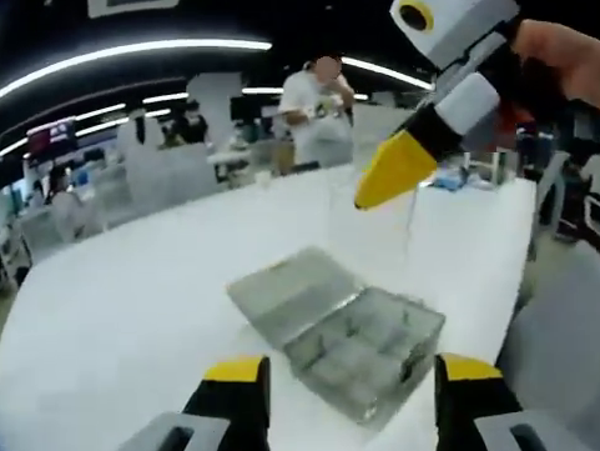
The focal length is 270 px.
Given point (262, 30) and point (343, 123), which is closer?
point (343, 123)

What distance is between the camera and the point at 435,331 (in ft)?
0.83

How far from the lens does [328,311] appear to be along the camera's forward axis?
31.7 cm

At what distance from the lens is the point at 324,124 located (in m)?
1.61

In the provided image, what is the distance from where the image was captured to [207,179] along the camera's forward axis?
1.36m

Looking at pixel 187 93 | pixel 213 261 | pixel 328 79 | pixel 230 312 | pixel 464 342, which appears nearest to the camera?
pixel 464 342

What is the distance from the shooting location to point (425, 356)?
0.26 metres

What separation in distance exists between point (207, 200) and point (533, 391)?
1.19 meters

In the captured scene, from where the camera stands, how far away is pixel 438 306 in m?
0.35

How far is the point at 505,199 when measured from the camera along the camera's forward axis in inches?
33.83

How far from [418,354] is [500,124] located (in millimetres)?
235

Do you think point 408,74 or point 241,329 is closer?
point 241,329

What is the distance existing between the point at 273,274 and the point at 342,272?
0.10 meters

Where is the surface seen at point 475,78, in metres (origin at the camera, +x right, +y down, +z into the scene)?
(0.075, -0.069, 0.087)

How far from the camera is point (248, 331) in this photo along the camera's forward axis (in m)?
0.35

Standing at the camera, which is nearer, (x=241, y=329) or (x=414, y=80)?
(x=241, y=329)

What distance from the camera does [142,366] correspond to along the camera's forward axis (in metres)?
0.28

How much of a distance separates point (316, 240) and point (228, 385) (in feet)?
1.80

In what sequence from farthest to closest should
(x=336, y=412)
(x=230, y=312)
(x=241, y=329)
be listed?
(x=230, y=312) > (x=241, y=329) > (x=336, y=412)

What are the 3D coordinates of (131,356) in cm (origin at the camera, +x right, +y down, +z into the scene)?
(-26.2, 18.3, 30.2)

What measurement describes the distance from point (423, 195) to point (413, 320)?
0.77m

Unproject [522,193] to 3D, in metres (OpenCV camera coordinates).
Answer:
(1.078, -0.186, 0.966)

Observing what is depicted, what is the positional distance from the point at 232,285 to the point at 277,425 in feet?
0.61
